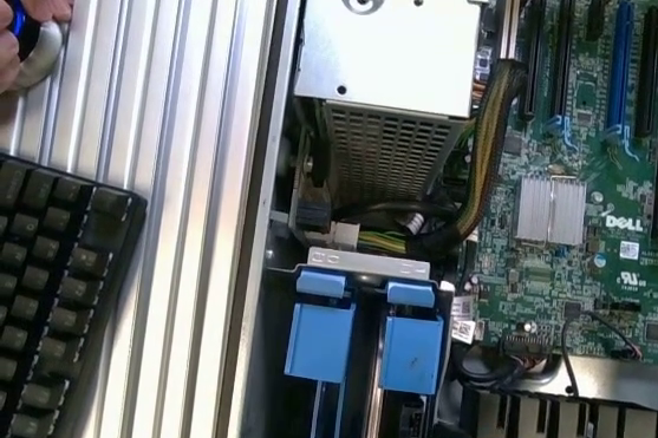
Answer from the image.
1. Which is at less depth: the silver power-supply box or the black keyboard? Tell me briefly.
The silver power-supply box is in front.
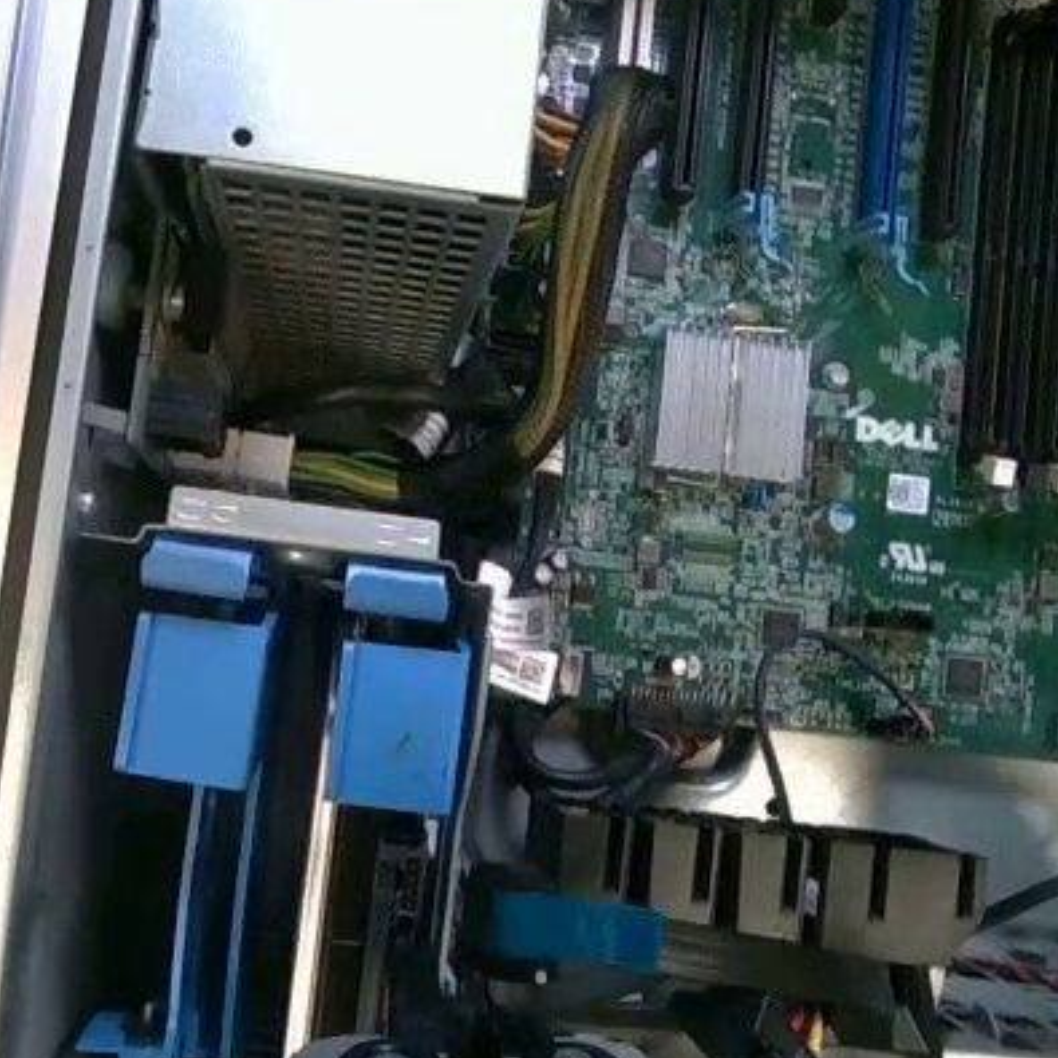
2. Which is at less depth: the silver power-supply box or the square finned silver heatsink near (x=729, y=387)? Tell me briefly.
The silver power-supply box is in front.
